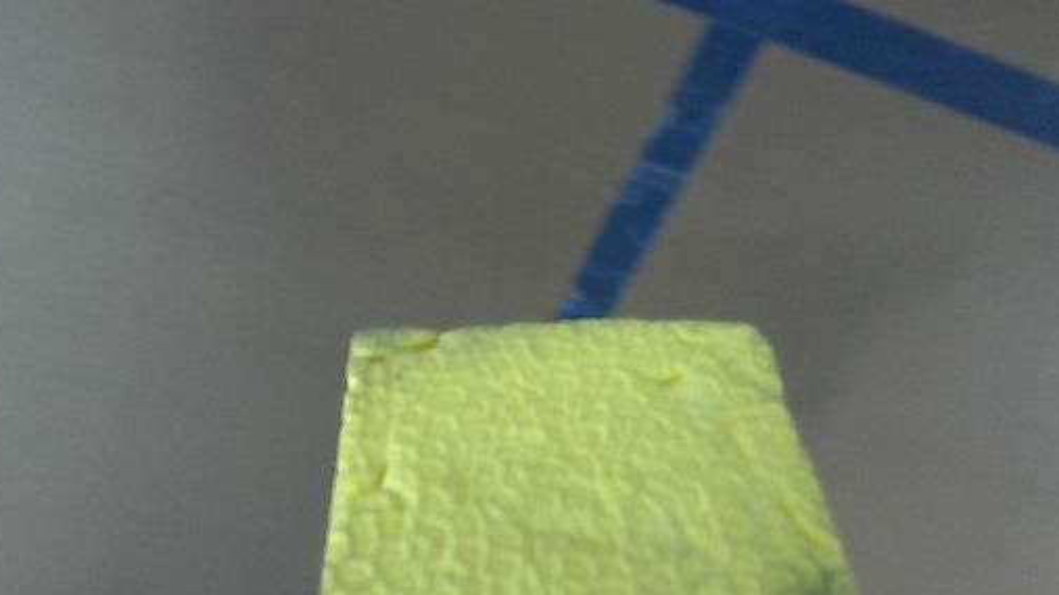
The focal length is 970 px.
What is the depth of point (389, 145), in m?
0.16
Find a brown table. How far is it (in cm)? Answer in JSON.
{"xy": [118, 184], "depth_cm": 16.2}
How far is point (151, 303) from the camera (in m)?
0.17
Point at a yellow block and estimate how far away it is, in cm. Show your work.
Location: (587, 539)
Opposite edges: (326, 543), (840, 543)
Apparent size = 840 − 326 = 514 px
Physical size ≈ 5.9 cm
Distance = focal length × physical size / apparent size = 970 × 5.9 / 514 = 11.1 cm
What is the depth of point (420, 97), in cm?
15.6
